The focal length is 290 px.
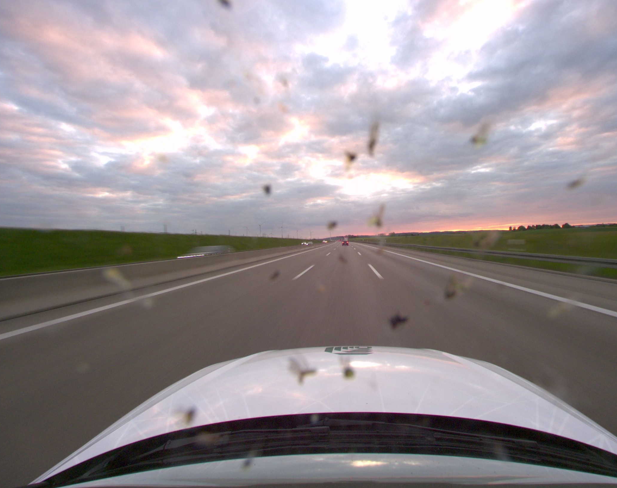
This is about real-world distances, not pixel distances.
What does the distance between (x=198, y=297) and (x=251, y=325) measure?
144 inches

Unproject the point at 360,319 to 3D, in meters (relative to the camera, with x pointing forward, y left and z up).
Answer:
(5.58, -1.05, -1.44)

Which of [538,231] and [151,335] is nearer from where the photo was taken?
[151,335]

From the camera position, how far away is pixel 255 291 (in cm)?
921

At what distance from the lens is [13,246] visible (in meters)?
30.4

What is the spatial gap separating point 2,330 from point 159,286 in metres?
5.02

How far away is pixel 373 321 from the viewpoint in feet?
17.6

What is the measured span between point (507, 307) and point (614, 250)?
10.4 metres

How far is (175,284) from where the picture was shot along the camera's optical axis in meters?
11.6

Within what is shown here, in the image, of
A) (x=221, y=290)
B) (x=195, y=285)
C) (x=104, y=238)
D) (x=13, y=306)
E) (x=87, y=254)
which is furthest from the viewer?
(x=104, y=238)

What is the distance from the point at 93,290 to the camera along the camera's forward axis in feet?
29.1

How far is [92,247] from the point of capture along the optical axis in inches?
1507

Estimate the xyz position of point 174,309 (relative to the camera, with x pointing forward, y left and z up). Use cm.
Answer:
(714, 300, -148)

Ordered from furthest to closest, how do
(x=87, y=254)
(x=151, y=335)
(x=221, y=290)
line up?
(x=87, y=254) > (x=221, y=290) > (x=151, y=335)

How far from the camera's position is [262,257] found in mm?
24428

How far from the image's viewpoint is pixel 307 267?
54.9ft

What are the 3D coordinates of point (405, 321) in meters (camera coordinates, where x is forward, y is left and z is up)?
(5.27, -1.85, -1.43)

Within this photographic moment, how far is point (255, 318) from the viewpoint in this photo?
239 inches

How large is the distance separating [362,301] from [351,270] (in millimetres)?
7610

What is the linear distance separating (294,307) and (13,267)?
105 ft

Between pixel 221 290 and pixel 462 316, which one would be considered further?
pixel 221 290

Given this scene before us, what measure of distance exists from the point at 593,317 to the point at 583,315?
8.1 inches

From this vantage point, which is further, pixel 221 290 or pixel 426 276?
pixel 426 276
